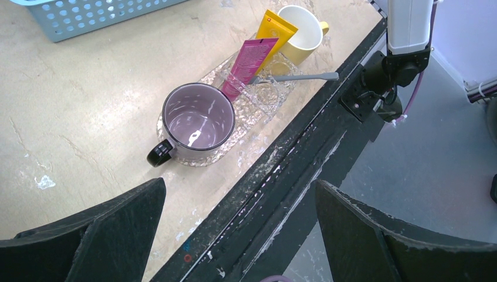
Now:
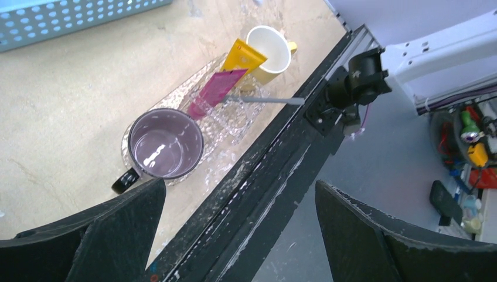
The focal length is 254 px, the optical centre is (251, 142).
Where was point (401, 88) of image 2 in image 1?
[448, 74]
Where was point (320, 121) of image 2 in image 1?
[356, 106]
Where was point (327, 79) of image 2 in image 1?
[362, 64]
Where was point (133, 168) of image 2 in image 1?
[167, 139]
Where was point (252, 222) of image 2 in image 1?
[287, 207]
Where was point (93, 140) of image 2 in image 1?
[132, 120]
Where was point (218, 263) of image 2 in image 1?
[251, 247]
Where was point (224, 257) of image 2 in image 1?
[258, 241]
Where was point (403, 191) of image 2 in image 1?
[456, 184]
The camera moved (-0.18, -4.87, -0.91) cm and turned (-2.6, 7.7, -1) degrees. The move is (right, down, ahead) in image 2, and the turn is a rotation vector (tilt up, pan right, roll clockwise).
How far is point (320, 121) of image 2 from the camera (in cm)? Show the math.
Same point in image 1: (356, 106)
Lens distortion: small
With the camera's turn undone = (356, 106) rotated by (2.6, -7.7, 1) degrees = (319, 98)
Shift in y = 98 − 121 = -23 px
Pixels from centre = 98 − 142 = -44 px
Depth = (focal length × move down − pixels from centre × move ahead) ÷ shift = (254 × (-4.87) − (-44) × (-0.91)) ÷ (-23) = (-1236.98 − 40.04) ÷ (-23) = -1277.02 ÷ (-23) = 55.5 cm
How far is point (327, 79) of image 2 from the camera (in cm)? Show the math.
Same point in image 1: (362, 64)
Lens distortion: small
With the camera's turn undone = (362, 64) rotated by (2.6, -7.7, 1) degrees = (326, 57)
Shift in y = 57 − 79 = -22 px
Pixels from centre = 57 − 142 = -85 px
Depth = (focal length × move down − pixels from centre × move ahead) ÷ shift = (254 × (-4.87) − (-85) × (-0.91)) ÷ (-22) = (-1236.98 − 77.35) ÷ (-22) = -1314.33 ÷ (-22) = 59.7 cm
